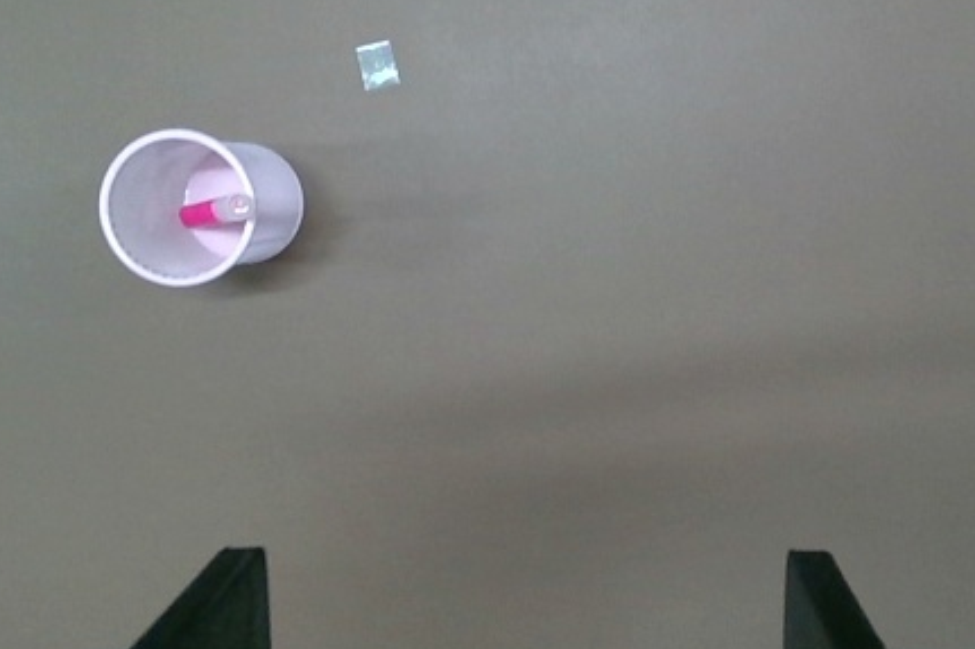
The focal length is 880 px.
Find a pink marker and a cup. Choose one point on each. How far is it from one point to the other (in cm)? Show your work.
Pink marker: pixel (225, 213), depth ≈ 56.5 cm
Cup: pixel (168, 170), depth ≈ 55.9 cm
Gap in the image plane ≈ 4.4 cm
Depth gap = 56.5 - 55.9 = 0.6 cm
Straight-line distance = √(gap in the image plane² + depth gap²) = √(4.4² + 0.6²) = 4.4 cm
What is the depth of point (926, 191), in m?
0.596
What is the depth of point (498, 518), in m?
0.609
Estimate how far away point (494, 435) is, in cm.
60.6
